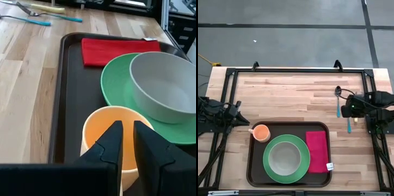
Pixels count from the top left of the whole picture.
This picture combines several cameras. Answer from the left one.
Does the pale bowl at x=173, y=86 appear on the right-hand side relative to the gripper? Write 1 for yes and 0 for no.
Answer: 1
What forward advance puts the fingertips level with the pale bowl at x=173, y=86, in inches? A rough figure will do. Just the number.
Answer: 12
